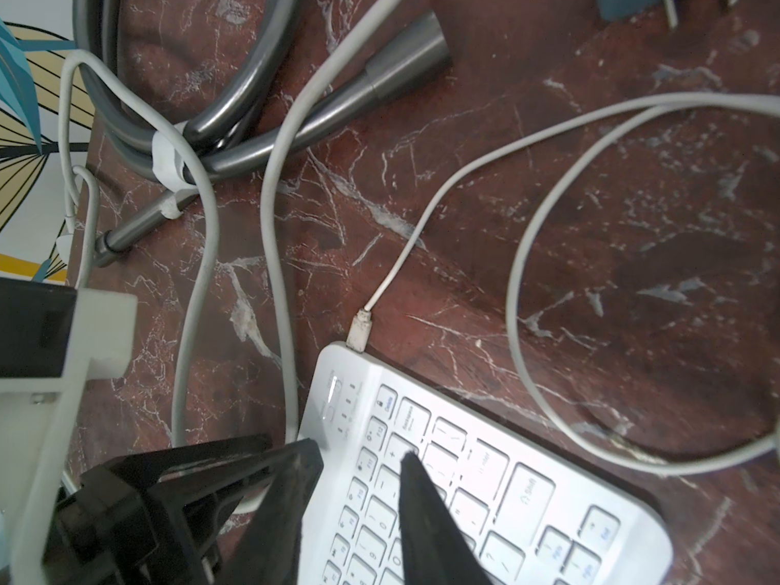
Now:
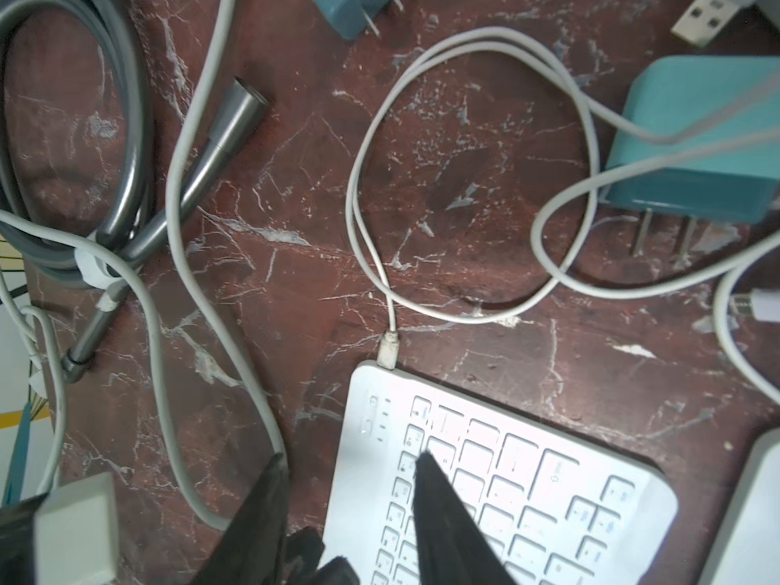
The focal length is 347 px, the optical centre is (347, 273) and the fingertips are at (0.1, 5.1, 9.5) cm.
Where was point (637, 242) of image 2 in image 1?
out of view
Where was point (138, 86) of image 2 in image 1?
out of view
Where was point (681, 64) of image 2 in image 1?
out of view
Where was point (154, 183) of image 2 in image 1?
[267, 97]
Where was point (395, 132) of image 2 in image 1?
[611, 165]
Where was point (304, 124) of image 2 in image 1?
[486, 104]
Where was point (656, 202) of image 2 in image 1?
out of view
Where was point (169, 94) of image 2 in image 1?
[325, 0]
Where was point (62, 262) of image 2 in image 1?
[136, 140]
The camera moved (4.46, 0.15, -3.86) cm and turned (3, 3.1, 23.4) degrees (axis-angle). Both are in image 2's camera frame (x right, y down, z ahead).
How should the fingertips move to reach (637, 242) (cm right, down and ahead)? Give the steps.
In image 1: out of view, so can't triangulate
Estimated depth ≈ 12.9 cm
Right of the camera = (x - centre x) × depth / focal length = (637 - 347) × 12.9 / 347 = 10.8 cm
Down from the camera = (y - centre y) × depth / focal length = (242 - 273) × 12.9 / 347 = -1.2 cm
Offset = (right, down, depth) - fingertips = (10.8, -1.2, 12.9) - (0.1, 5.1, 9.5) = (10.7, -6.3, 3.4) cm
Between the fingers? no
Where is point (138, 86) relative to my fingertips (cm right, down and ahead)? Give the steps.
In image 1: out of view, so can't triangulate
Estimated depth ≈ 20.5 cm
Right of the camera ≈ -12.4 cm
Down from the camera ≈ -10.3 cm
Offset = (right, down, depth) - fingertips = (-12.4, -10.3, 20.5) - (0.1, 5.1, 9.5) = (-12.5, -15.4, 11.0) cm
Between the fingers? no
